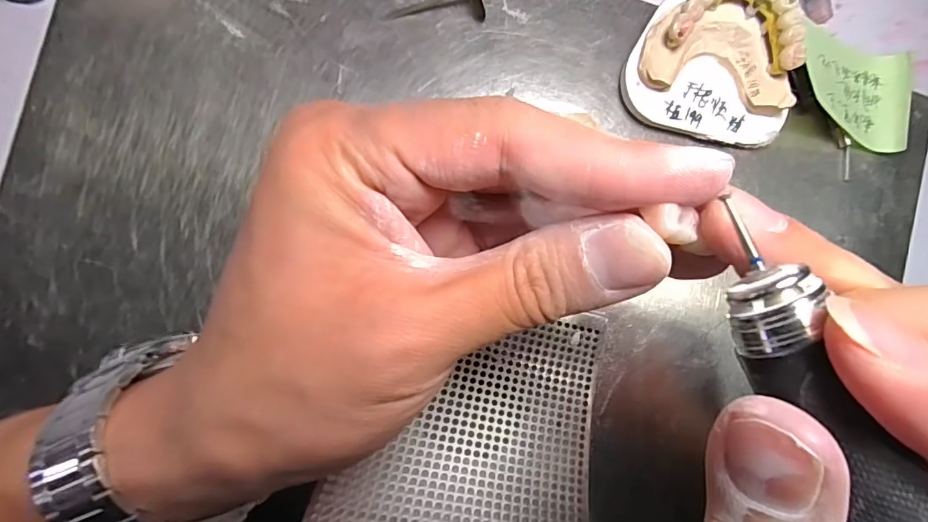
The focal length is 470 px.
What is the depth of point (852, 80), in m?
0.217
